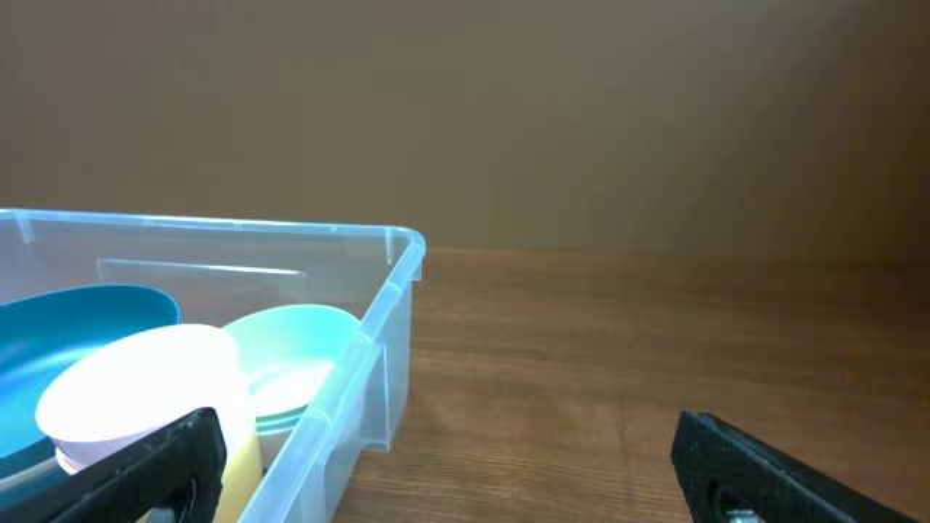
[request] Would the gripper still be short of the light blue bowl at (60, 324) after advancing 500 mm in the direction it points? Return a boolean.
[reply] False
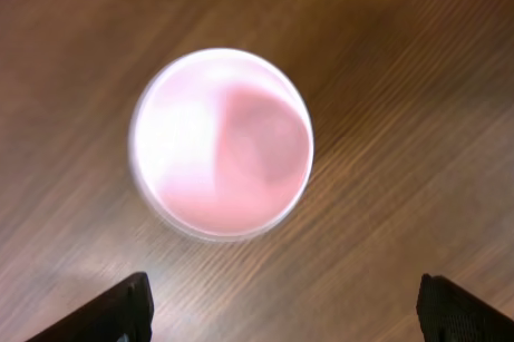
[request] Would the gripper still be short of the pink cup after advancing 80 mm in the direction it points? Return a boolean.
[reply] True
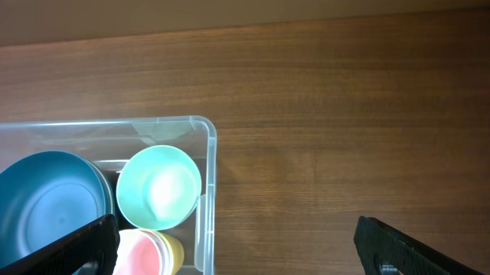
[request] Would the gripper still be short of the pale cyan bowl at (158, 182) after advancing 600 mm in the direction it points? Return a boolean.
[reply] False
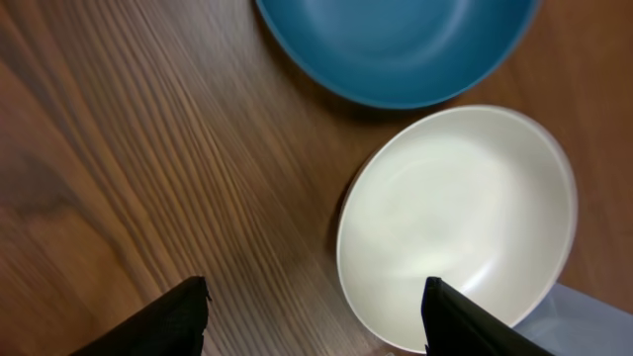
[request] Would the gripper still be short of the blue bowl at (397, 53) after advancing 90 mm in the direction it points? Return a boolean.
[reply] True
